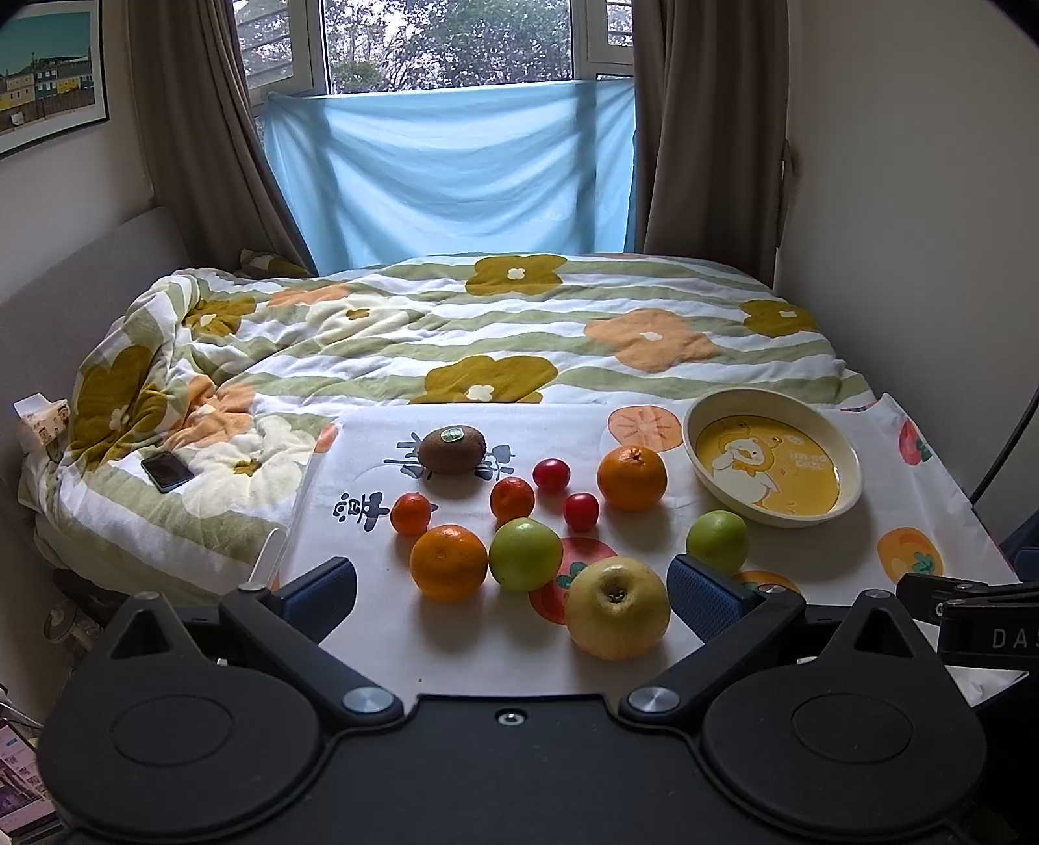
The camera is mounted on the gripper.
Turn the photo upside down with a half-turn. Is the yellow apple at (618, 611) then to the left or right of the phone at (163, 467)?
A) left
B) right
A)
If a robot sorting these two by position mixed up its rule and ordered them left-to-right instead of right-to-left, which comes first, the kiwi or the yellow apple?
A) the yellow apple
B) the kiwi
B)
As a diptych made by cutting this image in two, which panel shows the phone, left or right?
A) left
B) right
A)
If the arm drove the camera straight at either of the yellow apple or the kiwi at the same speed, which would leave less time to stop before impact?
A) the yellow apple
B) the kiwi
A)
